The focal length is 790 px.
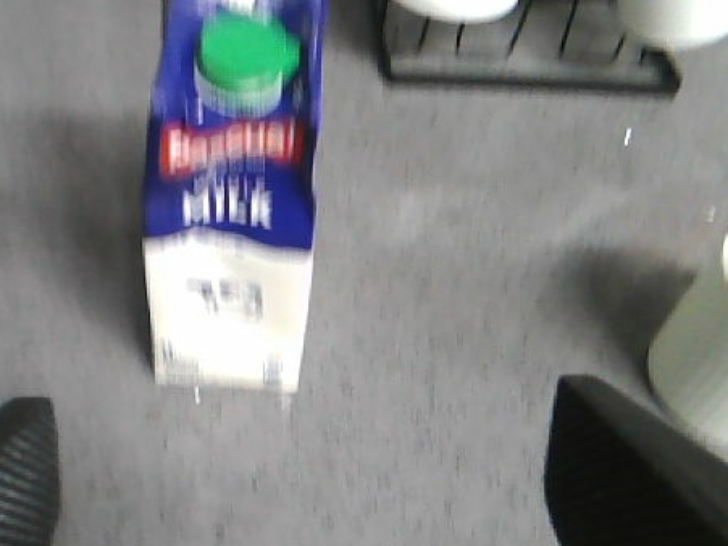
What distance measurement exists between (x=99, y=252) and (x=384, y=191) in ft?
0.61

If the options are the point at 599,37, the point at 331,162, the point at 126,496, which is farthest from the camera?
the point at 599,37

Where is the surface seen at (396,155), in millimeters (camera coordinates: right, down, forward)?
(22, -81, 543)

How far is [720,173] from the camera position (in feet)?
1.89

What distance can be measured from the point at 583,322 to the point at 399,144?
17.4 centimetres

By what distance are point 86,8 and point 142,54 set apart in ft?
0.23

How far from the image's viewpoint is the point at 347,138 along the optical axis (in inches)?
21.55

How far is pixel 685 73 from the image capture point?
64.9 cm

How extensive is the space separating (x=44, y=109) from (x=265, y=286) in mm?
266

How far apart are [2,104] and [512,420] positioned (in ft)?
1.26

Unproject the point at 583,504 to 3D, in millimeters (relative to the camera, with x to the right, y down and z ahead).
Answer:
(26, 28, 99)

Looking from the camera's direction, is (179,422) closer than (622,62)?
Yes

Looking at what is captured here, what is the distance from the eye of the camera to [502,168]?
550 millimetres

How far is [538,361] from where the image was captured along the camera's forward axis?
1.486 ft

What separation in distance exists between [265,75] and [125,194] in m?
0.24

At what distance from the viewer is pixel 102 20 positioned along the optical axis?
59.0 cm

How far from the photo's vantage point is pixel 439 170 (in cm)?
54.0

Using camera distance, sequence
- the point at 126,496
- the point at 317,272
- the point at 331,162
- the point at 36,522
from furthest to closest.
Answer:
1. the point at 331,162
2. the point at 317,272
3. the point at 126,496
4. the point at 36,522

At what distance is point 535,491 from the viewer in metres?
0.40

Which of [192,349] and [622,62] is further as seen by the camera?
[622,62]

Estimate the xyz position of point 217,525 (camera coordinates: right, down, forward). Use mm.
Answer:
(-68, 116, 371)

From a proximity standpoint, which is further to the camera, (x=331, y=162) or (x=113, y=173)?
(x=331, y=162)

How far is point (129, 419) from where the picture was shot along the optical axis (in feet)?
1.30
